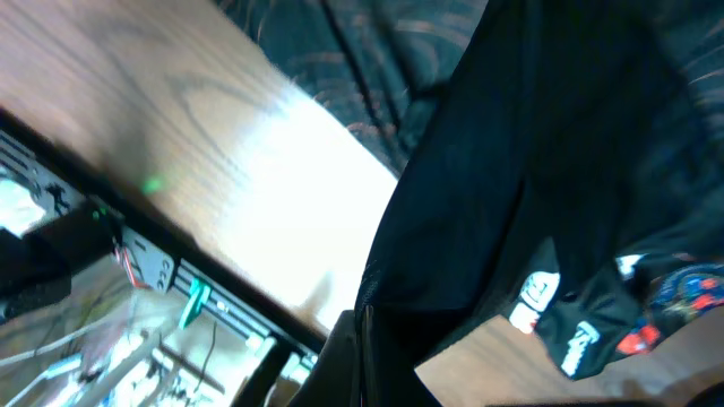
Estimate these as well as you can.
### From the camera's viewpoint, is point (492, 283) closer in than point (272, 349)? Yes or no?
Yes

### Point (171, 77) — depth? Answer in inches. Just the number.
12.7

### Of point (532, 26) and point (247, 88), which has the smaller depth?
point (532, 26)

